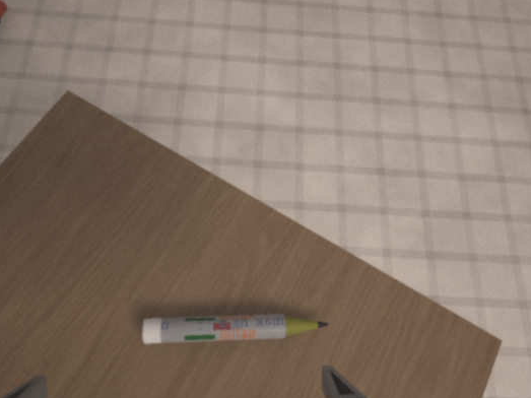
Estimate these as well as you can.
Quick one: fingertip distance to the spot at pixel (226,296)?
10 centimeters
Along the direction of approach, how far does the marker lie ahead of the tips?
8 centimeters
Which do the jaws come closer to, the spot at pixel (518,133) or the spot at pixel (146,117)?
the spot at pixel (146,117)
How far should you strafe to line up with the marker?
1 centimeter to the right
